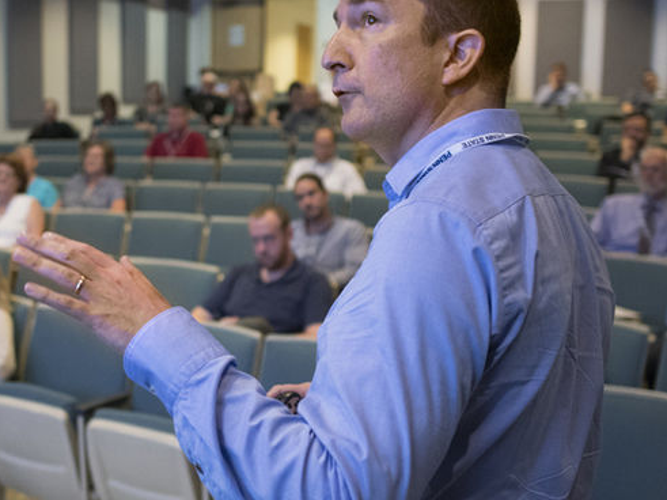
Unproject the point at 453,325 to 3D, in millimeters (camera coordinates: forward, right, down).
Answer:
(650, 96, 61)

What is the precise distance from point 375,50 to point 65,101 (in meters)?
11.8

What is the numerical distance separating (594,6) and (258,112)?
6.30 m

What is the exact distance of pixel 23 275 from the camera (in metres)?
4.05

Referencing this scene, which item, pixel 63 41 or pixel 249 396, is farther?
pixel 63 41

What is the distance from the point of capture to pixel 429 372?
641 millimetres

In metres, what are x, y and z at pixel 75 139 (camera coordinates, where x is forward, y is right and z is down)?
(8.91, -2.93, -1.26)

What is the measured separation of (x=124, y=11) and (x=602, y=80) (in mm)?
8192

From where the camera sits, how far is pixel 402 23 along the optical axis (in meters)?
0.78

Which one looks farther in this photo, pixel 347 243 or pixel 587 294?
pixel 347 243

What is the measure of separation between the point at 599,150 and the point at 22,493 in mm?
6888

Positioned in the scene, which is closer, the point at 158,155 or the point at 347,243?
the point at 347,243

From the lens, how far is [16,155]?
500cm

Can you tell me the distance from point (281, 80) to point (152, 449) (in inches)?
570

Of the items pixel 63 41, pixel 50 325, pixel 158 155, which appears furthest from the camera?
pixel 63 41

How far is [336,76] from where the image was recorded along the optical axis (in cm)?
86

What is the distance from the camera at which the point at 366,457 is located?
2.02 ft

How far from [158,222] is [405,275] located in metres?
4.06

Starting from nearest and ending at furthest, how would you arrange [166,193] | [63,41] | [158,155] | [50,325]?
[50,325] < [166,193] < [158,155] < [63,41]

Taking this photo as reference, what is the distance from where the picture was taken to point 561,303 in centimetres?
72

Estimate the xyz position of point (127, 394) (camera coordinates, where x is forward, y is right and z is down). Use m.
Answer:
(2.86, -0.75, 0.53)

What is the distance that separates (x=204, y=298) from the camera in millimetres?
3606

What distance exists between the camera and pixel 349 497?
0.62m
